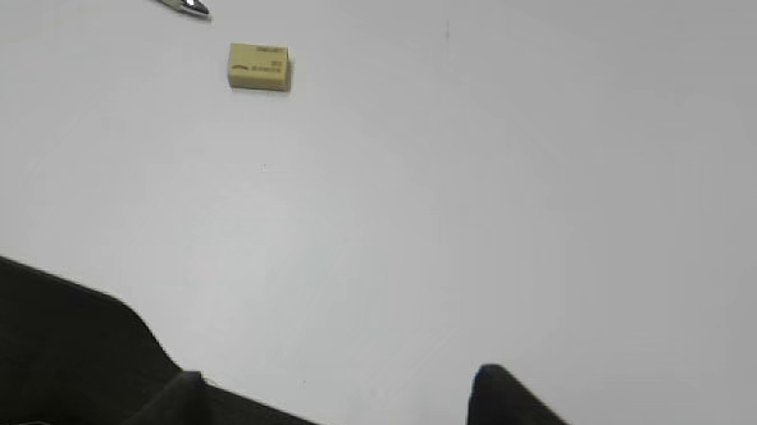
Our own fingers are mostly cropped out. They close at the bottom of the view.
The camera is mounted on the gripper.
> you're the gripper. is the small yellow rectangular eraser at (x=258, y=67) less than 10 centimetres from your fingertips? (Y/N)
N
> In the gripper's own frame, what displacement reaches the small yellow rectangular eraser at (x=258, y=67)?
4.1 centimetres to the left, 3.9 centimetres up and 26.0 centimetres forward
